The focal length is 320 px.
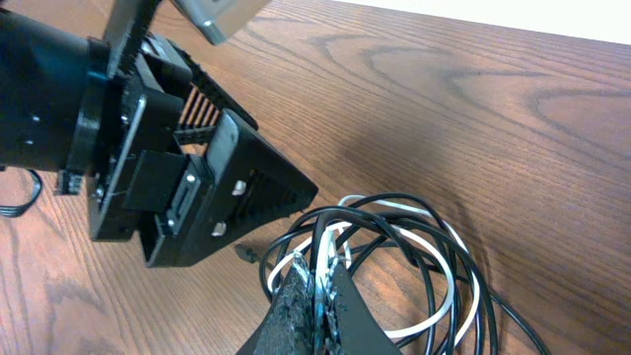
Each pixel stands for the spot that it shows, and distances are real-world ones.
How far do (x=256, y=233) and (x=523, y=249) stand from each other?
237 mm

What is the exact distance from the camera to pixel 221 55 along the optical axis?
544 mm

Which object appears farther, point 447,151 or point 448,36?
point 448,36

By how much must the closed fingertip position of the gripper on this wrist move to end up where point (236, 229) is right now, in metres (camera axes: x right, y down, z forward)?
(-0.036, -0.009, 0.059)

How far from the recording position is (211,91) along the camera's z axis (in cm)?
20.0

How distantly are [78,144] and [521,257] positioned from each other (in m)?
0.291

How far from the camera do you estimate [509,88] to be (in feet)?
1.097

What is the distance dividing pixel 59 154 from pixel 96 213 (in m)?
0.026

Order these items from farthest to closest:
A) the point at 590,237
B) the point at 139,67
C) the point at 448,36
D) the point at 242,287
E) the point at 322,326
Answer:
the point at 448,36 → the point at 242,287 → the point at 590,237 → the point at 139,67 → the point at 322,326

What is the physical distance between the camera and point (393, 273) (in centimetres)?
26.9

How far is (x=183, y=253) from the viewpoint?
0.134 metres

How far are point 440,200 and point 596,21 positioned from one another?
0.830ft

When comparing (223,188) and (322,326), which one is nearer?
(322,326)

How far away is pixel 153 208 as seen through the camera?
12.8 centimetres

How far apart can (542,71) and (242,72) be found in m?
0.392

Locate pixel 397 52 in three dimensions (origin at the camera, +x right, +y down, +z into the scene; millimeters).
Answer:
(111, -161, 416)

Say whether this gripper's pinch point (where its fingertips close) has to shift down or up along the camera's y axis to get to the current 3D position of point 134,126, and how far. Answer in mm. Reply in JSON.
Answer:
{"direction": "up", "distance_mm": 51}

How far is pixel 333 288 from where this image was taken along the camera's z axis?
77mm

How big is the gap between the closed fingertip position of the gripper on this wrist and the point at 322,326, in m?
0.031

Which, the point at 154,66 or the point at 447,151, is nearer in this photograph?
the point at 154,66

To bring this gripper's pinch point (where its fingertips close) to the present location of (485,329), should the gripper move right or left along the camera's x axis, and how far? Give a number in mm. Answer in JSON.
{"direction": "right", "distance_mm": 124}

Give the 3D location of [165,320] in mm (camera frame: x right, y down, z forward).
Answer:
(-143, 141, 308)

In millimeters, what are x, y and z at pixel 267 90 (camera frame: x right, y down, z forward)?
(-63, -122, 454)

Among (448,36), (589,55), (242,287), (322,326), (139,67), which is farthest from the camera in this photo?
(448,36)

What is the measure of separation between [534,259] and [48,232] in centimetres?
56.1

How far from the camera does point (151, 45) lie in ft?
0.507

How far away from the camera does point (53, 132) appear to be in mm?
114
